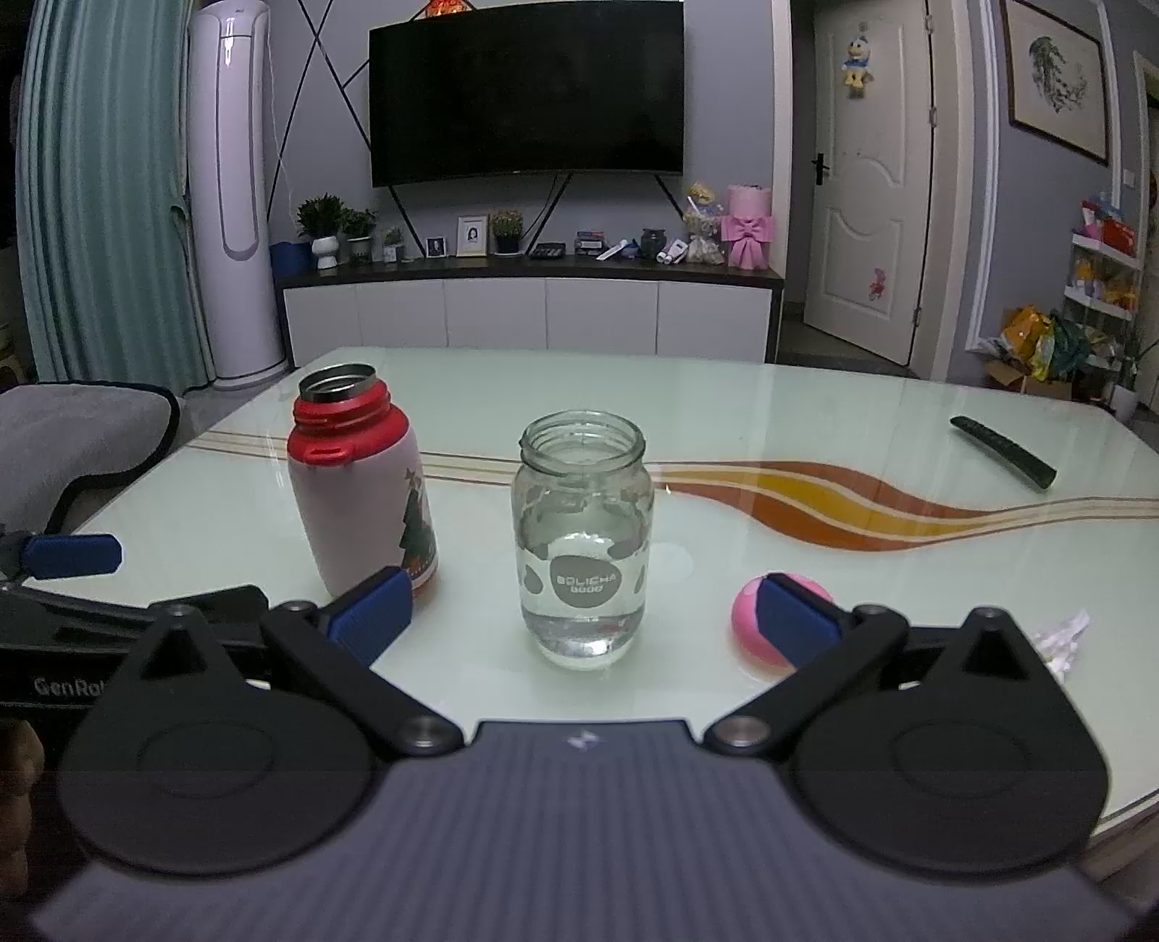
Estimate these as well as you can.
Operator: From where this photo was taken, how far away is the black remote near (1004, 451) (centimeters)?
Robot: about 44.3 centimeters
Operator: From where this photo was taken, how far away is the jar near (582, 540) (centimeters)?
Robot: about 23.0 centimeters
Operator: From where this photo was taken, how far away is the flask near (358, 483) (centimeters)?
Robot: about 25.3 centimeters
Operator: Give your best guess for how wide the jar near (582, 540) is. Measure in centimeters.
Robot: about 6.3 centimeters
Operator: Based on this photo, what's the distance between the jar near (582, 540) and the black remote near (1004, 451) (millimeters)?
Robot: about 499 millimeters
